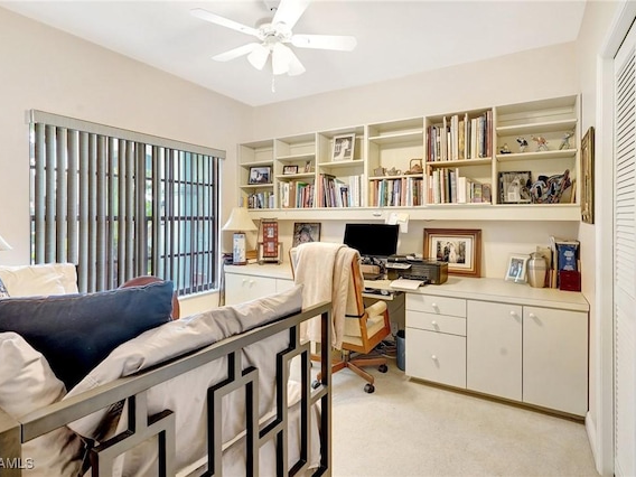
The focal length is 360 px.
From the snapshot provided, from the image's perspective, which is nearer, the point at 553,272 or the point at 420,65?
the point at 553,272

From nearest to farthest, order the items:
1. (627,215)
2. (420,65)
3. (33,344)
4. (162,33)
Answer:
(33,344) → (627,215) → (162,33) → (420,65)

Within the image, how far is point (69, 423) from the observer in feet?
2.34

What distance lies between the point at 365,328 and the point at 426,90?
2.10m

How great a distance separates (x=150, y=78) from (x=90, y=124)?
731mm

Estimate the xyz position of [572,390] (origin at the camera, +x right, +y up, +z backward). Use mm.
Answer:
(1518, -905, -2163)

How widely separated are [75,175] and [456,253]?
3071mm

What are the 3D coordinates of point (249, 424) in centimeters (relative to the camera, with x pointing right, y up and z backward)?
(-20, -55, -107)

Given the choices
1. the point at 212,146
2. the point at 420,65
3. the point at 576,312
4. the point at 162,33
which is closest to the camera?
the point at 576,312

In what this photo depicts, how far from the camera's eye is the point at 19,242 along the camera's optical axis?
2.38 meters

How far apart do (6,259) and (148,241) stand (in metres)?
0.98

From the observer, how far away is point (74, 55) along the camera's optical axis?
2.61 metres

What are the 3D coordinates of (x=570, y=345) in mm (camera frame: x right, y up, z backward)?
(1505, -638, -2163)

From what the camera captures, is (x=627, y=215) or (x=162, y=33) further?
(x=162, y=33)

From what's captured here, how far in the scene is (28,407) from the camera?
2.45ft

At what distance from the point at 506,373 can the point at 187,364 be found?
7.28 ft

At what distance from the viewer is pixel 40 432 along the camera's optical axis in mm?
613

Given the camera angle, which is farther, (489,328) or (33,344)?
(489,328)

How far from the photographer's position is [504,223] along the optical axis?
9.62 ft

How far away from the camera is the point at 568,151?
2480 mm

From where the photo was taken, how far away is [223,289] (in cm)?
386

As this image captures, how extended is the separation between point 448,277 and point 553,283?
740mm

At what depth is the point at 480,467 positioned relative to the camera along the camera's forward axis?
1.79 meters
